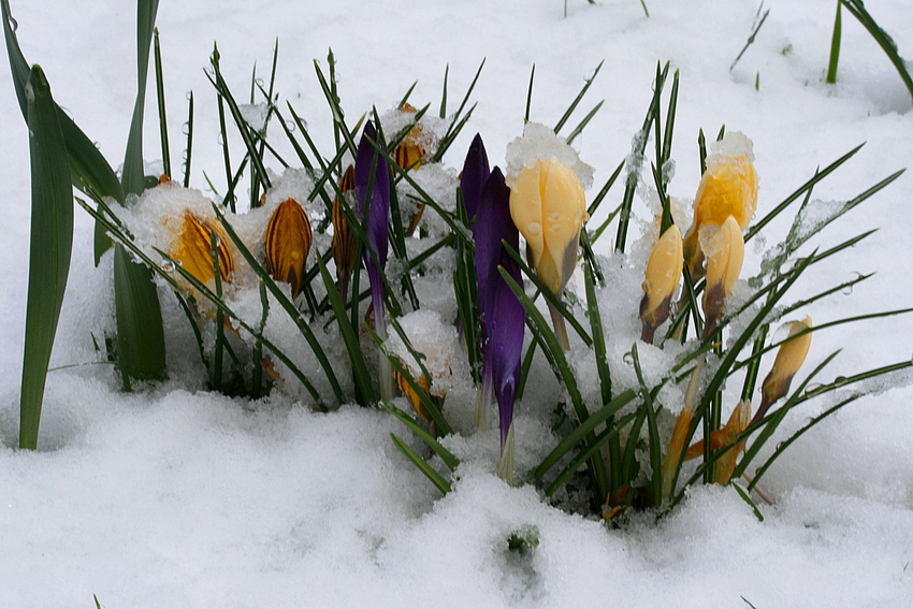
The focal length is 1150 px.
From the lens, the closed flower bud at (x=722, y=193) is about 11 inches away.
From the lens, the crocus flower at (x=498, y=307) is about 11 inches away.
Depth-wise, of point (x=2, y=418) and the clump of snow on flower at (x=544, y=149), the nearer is the clump of snow on flower at (x=544, y=149).
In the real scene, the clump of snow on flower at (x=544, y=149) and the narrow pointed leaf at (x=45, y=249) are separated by 5 inches, point to point.
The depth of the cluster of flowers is 11 inches.
